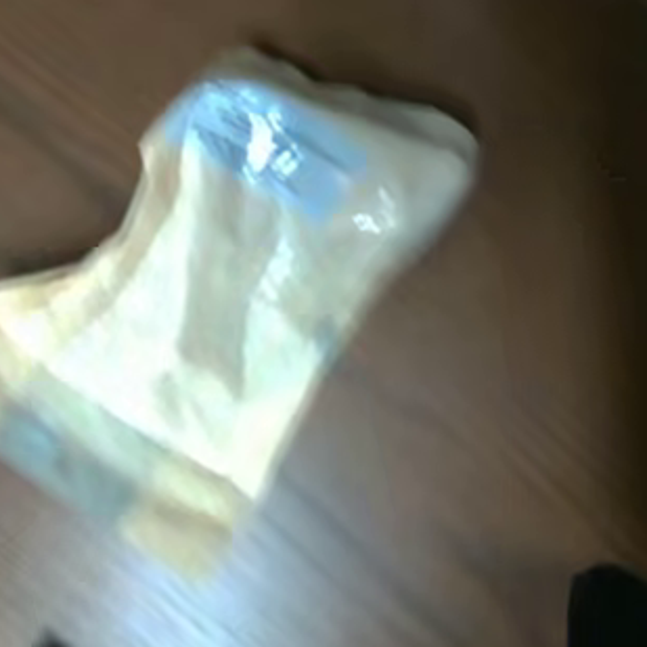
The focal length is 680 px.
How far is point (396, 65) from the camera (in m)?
0.296
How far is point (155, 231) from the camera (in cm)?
25.3
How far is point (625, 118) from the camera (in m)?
0.287
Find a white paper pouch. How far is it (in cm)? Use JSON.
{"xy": [128, 365], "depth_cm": 28.3}
